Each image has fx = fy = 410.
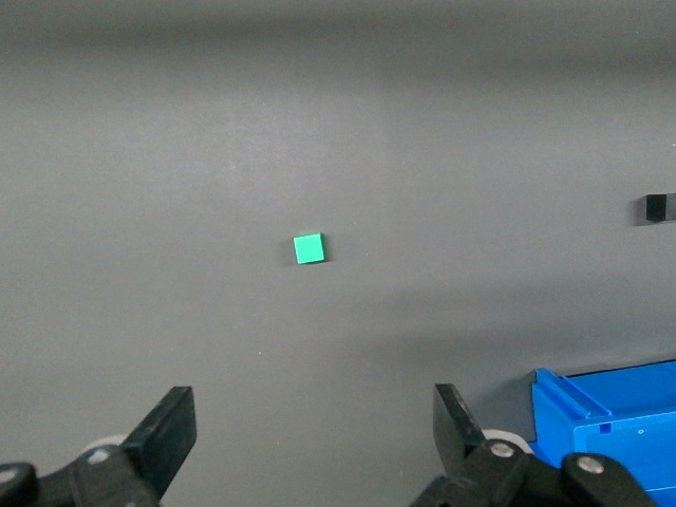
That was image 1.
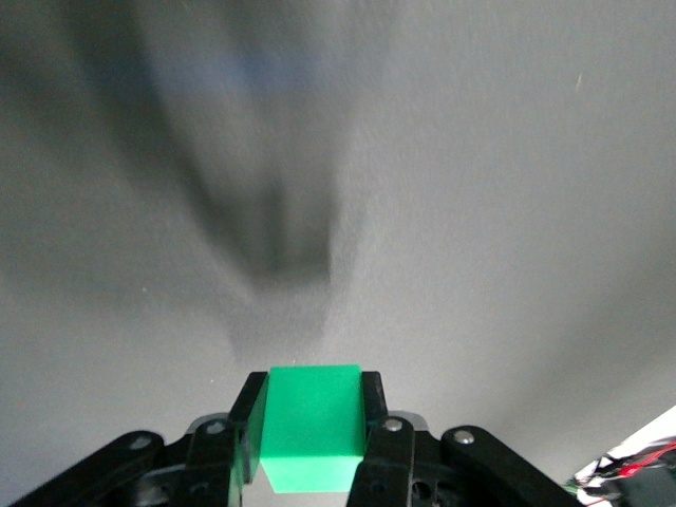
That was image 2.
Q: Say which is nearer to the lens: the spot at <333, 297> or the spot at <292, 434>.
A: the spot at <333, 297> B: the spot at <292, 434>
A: B
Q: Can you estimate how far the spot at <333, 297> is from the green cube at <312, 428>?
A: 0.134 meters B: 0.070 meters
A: B
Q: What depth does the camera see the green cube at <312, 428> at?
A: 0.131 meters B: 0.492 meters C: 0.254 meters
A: A
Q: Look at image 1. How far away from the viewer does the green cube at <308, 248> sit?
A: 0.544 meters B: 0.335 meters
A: A
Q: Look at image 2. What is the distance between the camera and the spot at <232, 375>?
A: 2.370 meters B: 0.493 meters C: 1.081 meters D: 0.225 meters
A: D
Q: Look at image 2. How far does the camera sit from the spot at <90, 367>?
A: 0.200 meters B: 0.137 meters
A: A
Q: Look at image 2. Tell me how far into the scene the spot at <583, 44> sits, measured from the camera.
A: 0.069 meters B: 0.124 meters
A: B
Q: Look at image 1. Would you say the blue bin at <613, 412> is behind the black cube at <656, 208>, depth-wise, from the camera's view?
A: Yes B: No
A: B
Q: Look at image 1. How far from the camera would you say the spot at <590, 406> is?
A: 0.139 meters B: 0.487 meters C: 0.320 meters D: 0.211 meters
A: B
